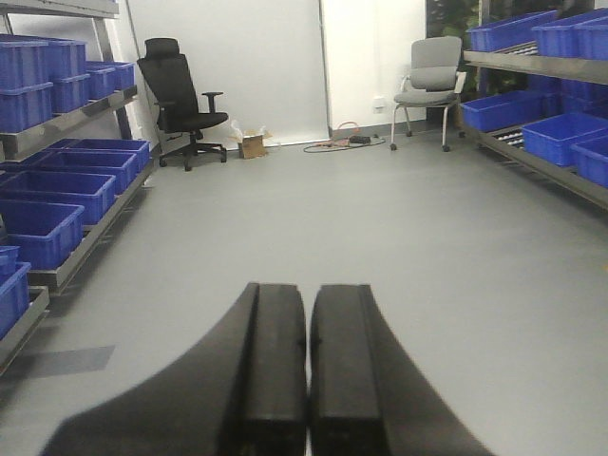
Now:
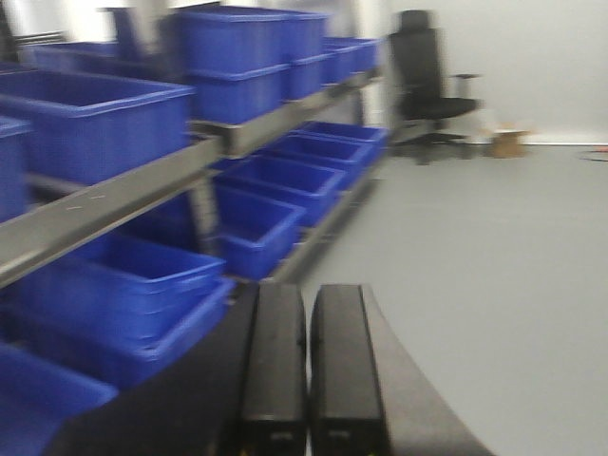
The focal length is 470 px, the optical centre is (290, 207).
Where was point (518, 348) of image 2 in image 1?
[440, 305]
